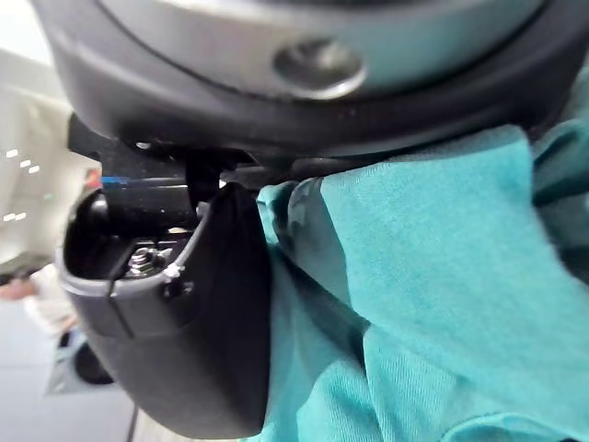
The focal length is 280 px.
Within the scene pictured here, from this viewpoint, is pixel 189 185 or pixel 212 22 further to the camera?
pixel 189 185

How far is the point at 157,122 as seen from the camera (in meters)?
0.06

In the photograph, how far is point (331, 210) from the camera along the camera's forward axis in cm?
6.6

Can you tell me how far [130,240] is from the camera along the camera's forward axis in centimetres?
6.6

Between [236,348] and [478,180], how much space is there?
0.215 ft

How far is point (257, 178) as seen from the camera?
3.30 inches

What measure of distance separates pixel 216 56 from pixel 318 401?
0.08 meters

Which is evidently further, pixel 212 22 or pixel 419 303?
pixel 419 303

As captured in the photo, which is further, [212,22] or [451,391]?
[451,391]

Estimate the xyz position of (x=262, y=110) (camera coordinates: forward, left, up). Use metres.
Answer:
(0.052, 0.007, 0.022)

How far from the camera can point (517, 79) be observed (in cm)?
4.8

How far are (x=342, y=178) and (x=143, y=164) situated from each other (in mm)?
46

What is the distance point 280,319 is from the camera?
8.4 centimetres

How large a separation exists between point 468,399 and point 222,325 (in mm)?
58

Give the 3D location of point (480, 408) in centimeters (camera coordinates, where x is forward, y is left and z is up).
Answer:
(6.0, -3.9, -4.0)

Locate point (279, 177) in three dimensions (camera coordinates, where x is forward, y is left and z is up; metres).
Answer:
(0.081, 0.006, 0.014)

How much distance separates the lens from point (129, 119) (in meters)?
0.06

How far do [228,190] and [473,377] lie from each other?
71mm

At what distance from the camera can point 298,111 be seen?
52 millimetres

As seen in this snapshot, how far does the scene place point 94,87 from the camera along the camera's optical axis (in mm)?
52

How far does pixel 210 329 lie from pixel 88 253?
1.24 inches
